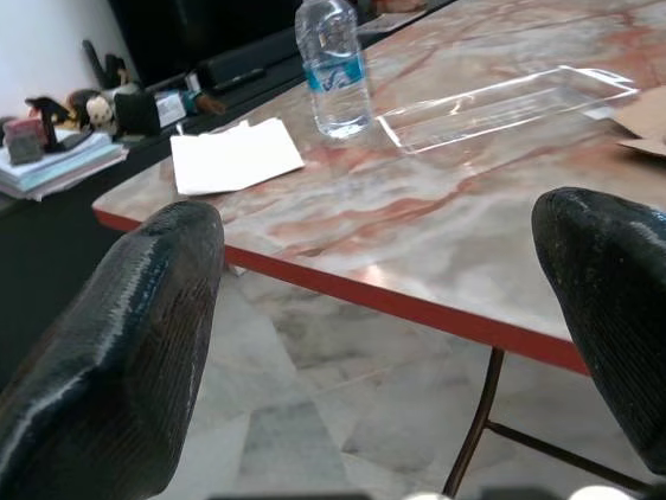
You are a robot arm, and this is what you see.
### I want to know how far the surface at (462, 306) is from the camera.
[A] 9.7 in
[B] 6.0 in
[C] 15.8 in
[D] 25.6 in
[A] 9.7 in

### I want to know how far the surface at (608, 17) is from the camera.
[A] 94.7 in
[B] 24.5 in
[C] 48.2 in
[B] 24.5 in

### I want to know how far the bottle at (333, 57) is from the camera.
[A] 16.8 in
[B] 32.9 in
[A] 16.8 in

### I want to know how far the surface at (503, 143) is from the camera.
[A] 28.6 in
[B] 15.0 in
[B] 15.0 in

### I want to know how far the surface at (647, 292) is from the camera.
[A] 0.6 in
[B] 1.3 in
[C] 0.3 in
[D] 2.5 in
[D] 2.5 in

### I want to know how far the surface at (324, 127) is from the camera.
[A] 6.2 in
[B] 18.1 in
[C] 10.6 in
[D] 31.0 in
[B] 18.1 in

